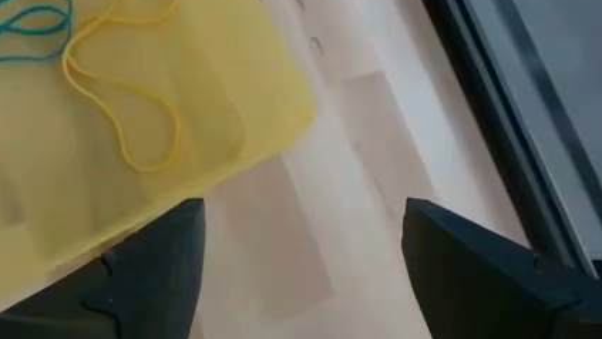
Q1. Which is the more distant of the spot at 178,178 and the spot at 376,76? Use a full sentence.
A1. As for the spot at 178,178 and the spot at 376,76, the farther away is the spot at 376,76.

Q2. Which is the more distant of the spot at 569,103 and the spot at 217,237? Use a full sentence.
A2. As for the spot at 569,103 and the spot at 217,237, the farther away is the spot at 569,103.

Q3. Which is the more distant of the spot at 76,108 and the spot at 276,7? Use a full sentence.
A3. As for the spot at 76,108 and the spot at 276,7, the farther away is the spot at 276,7.

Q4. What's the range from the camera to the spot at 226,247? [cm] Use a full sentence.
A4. In camera coordinates, the spot at 226,247 has a depth of 24.3 cm.

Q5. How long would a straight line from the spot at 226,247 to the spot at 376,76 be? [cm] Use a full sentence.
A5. The straight-line distance between the spot at 226,247 and the spot at 376,76 is 14.2 cm.

